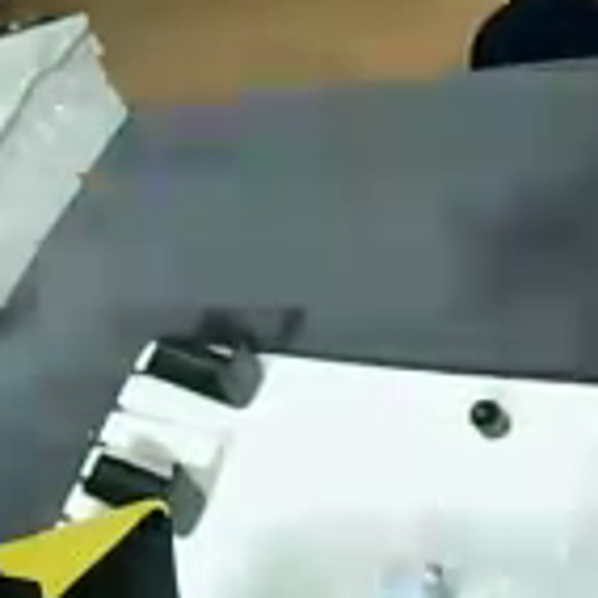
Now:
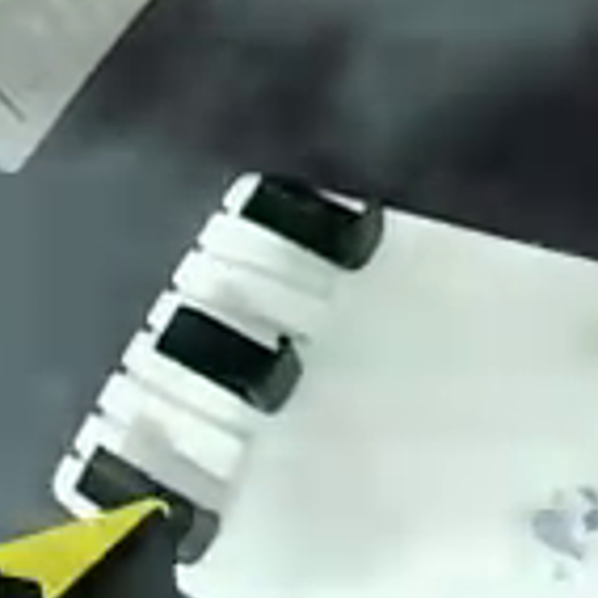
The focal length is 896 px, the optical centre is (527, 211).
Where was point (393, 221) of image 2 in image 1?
[268, 362]
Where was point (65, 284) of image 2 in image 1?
[15, 447]
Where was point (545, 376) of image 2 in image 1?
[399, 474]
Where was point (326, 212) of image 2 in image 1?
[211, 362]
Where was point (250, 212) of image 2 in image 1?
[154, 371]
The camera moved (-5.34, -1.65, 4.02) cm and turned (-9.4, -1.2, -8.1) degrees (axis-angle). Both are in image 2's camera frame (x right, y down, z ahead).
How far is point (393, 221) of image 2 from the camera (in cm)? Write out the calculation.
In image 1: (268, 362)
Lens distortion: too large to triangulate
Depth by eye ≈ 32.9 cm
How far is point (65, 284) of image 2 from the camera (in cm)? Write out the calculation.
In image 1: (15, 447)
Lens distortion: too large to triangulate
Depth by eye ≈ 37.9 cm
